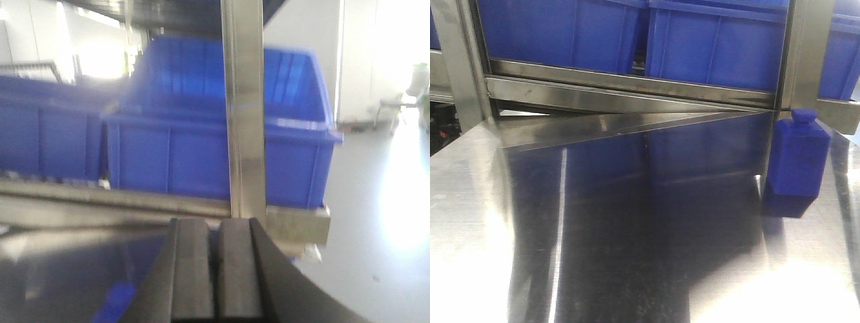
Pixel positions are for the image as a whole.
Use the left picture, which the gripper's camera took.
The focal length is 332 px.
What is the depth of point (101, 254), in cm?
54.6
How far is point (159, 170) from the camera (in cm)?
68.0
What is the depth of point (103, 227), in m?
0.640
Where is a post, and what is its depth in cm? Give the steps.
Pixel: (245, 108)
Opposite edges: (226, 111), (263, 110)
Size in the image = √((263 − 226)² + (111 − 110)²) = 37 px
Physical size ≈ 6.2 cm
Distance from the camera = focal length × physical size / size in the image = 332 × 6.2 / 37 = 55.6 cm
